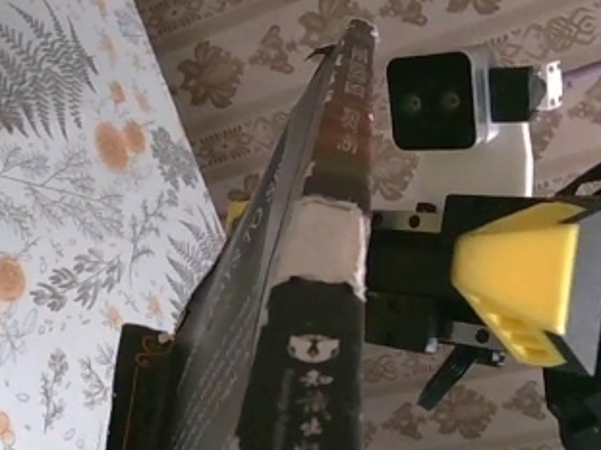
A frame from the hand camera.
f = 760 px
The camera sees the spot at (530,441) at a depth of 806 millimetres.
The vector from the spot at (530,441) to the spot at (406,362) has a length of 158 millimetres.
The distance of the spot at (513,197) from the spot at (439,114) is about 50 millimetres.
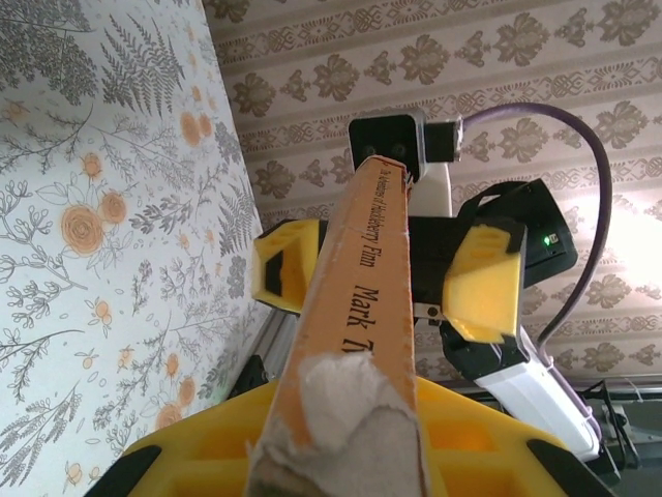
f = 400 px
The camera sees the spot at (153,22) at a depth of 437 millimetres.
The vector from the spot at (528,46) to the spot at (481,99) has a length of 91 millimetres.
The distance of the spot at (508,228) from the spot at (153,22) is about 441 millimetres.
